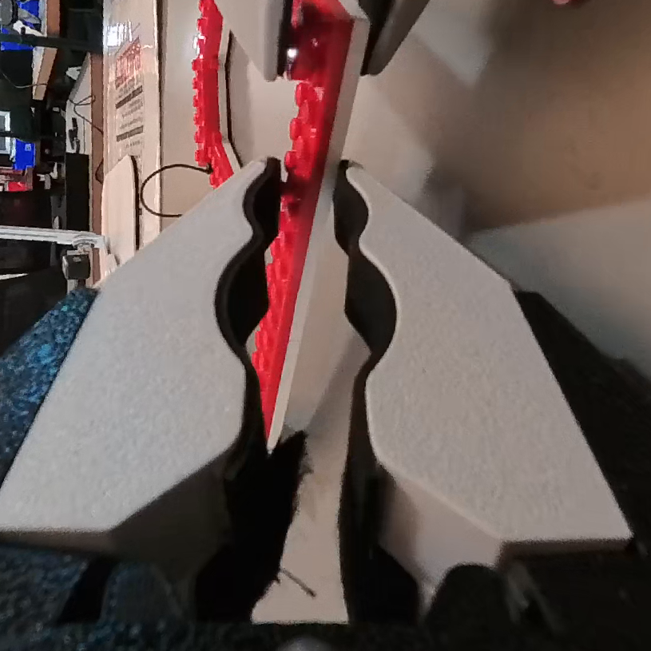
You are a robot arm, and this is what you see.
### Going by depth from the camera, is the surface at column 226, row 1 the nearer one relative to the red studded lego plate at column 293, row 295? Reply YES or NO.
YES

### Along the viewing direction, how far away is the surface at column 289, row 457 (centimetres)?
22.0

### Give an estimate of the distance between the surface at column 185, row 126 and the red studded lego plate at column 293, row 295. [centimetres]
20.8

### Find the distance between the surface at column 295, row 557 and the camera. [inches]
8.7

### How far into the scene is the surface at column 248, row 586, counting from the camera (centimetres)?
23.8

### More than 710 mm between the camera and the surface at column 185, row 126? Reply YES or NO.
NO

